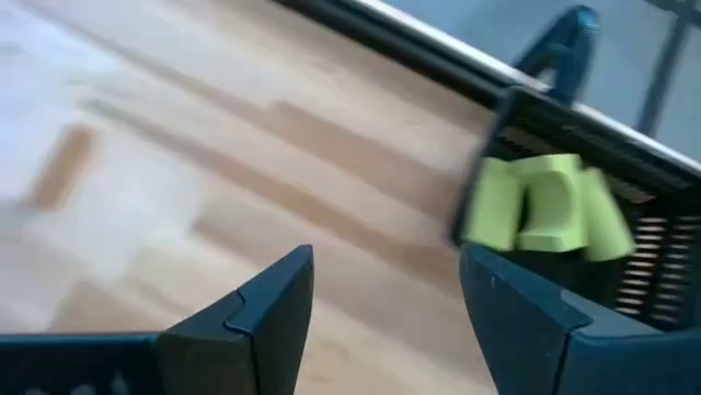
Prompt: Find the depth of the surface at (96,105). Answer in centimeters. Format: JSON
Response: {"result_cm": 25.1}

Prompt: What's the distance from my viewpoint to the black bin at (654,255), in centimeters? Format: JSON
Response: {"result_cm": 25.0}

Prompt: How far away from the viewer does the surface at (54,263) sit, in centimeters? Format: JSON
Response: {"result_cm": 22.8}

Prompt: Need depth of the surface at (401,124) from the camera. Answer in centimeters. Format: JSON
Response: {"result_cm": 26.9}

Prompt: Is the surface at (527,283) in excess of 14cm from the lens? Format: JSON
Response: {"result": false}

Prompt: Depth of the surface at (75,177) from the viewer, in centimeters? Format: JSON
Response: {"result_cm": 24.0}

